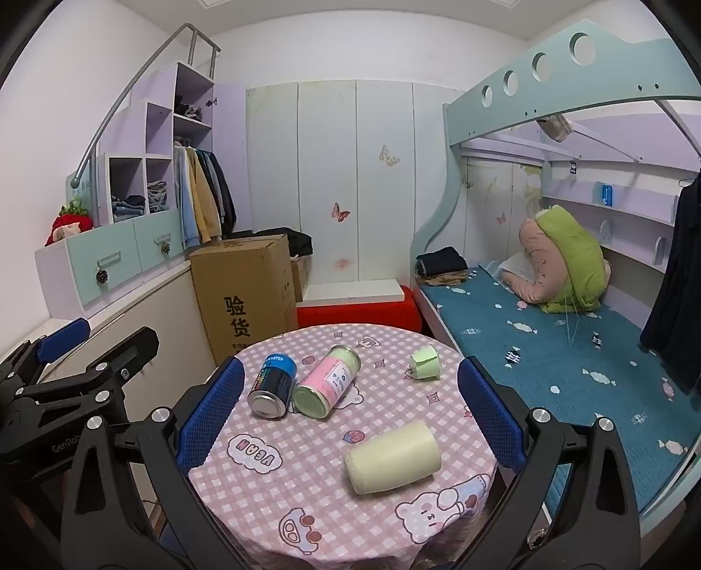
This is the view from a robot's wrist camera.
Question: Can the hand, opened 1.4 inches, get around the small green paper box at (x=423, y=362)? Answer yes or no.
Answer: No

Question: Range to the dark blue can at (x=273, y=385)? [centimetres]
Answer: 40.3 centimetres

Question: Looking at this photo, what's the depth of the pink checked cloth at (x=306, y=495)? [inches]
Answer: 10.5 inches

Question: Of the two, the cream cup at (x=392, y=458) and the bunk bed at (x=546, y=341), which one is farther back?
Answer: The bunk bed

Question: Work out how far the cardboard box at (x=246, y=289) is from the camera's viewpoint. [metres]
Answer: 1.204 metres

